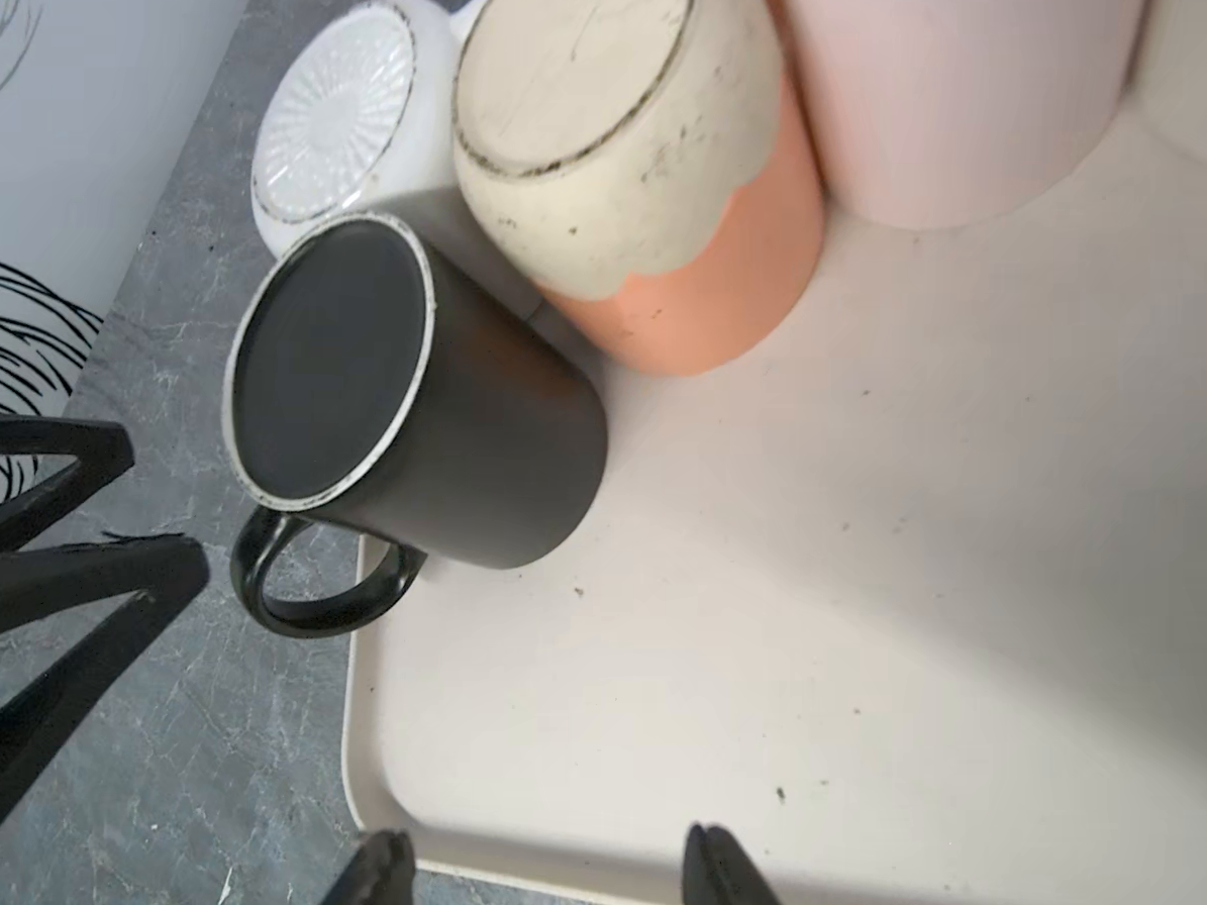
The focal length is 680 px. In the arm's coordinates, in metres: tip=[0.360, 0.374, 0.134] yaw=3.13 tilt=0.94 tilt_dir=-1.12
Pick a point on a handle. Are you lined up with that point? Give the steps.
Handle: pixel (336, 615)
Going straight down, the gripper lands at: (758, 792)
Gap right in the image ≈ -0.132 m
Gap up in the image ≈ 0.051 m
Image right, in the arm's axes = (cos(yaw), sin(yaw)) = (cos(3.13), sin(3.13)) = (-1.000, 0.012)
Image up, in the arm's axes = (-sin(yaw), cos(yaw)) = (-0.012, -1.000)
Move = gap right × image right + gap up × image up = -0.132 × (-1.000, 0.012) + 0.051 × (-0.012, -1.000) = (0.131, -0.053) m
New position = tip + move = (0.360, 0.374) + (0.131, -0.053) = (0.491, 0.321) m
Length of the move = √(0.131² + (-0.053)²) = 0.141 m
Lined up (within 0.02 m)? 0.141 ≥ 0.02, so no
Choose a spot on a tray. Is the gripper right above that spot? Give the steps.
Tray: pixel (1043, 594)
Going straight down, the gripper lands at: (758, 792)
Gap right in the image ≈ 0.074 m
Gap up in the image ≈ 0.044 m
Image right, in the arm's axes = (cos(yaw), sin(yaw)) = (cos(3.13), sin(3.13)) = (-1.000, 0.012)
Image up, in the arm's axes = (-sin(yaw), cos(yaw)) = (-0.012, -1.000)
Move = gap right × image right + gap up × image up = 0.074 × (-1.000, 0.012) + 0.044 × (-0.012, -1.000) = (-0.075, -0.043) m
New position = tip + move = (0.360, 0.374) + (-0.075, -0.043) = (0.285, 0.331) m
Length of the move = √((-0.075)² + (-0.043)²) = 0.086 m
Lined up (within 0.02 m)? 0.086 ≥ 0.02, so no
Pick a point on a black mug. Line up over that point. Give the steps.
Black mug: pixel (417, 425)
Going straight down, the gripper lands at: (758, 792)
Gap right in the image ≈ -0.048 m
Gap up in the image ≈ 0.080 m
Image right, in the arm's axes = (cos(yaw), sin(yaw)) = (cos(3.13), sin(3.13)) = (-1.000, 0.012)
Image up, in the arm's axes = (-sin(yaw), cos(yaw)) = (-0.012, -1.000)
Move = gap right × image right + gap up × image up = -0.048 × (-1.000, 0.012) + 0.080 × (-0.012, -1.000) = (0.047, -0.081) m
New position = tip + move = (0.360, 0.374) + (0.047, -0.081) = (0.407, 0.293) m
Length of the move = √(0.047² + (-0.081)²) = 0.094 m
Lined up before the move (within 0.02 m)? 0.094 ≥ 0.02, so no
